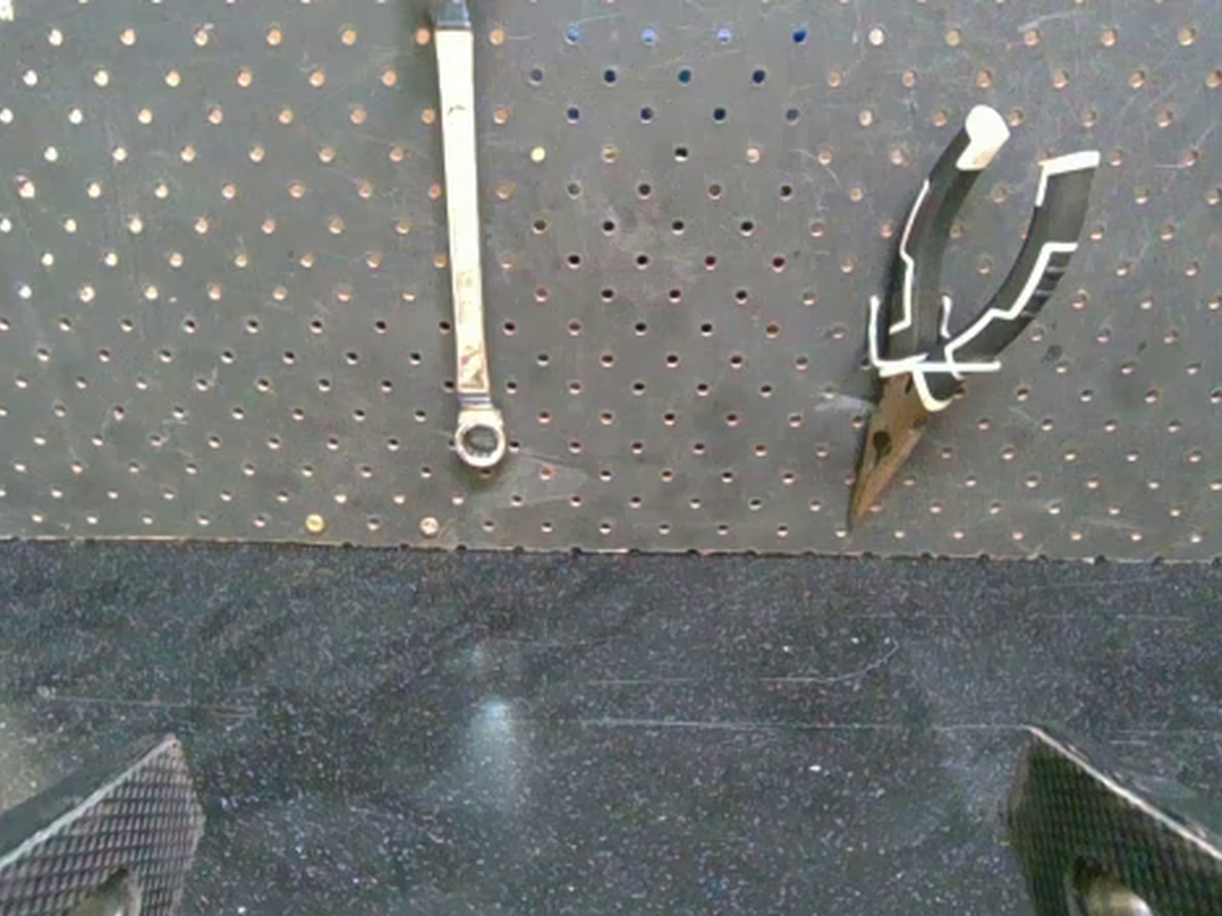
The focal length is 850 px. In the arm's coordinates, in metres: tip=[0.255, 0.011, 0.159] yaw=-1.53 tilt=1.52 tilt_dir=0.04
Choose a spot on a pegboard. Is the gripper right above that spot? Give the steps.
Pegboard: at (105, 263)
Where the gripper would land: below the image
Gap right in the image ≈ -0.205 m
Gap up in the image ≈ 0.252 m
Image right, in the arm's axes = (cos(yaw), sin(yaw)) = (cos(-1.53), sin(-1.53)) = (0.041, -0.999)
Image up, in the arm's axes = (-sin(yaw), cos(yaw)) = (0.999, 0.041)
Move = gap right * image right + gap up * image up = -0.205 * (0.041, -0.999) + 0.252 * (0.999, 0.041) = (0.243, 0.215) m
New position = tip + move = (0.255, 0.011) + (0.243, 0.215) = (0.498, 0.226) m
Distance to move = sqrt(0.243^2 + 0.215^2) = 0.324 m
Lined up (within 0.02 m)? 0.324 >= 0.02, so no
